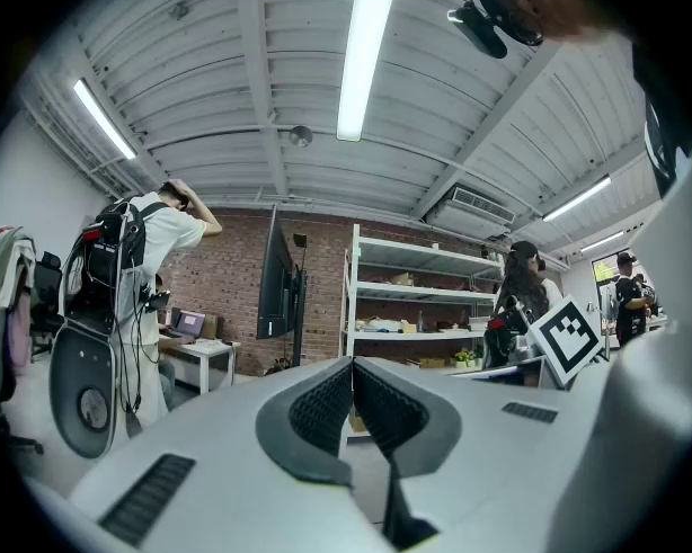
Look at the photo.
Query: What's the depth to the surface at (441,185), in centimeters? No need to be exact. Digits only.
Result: 179
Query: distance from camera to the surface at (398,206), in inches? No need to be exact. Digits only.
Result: 99
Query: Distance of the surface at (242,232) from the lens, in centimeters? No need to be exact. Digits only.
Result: 207
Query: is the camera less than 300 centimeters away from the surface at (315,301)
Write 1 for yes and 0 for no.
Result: 1
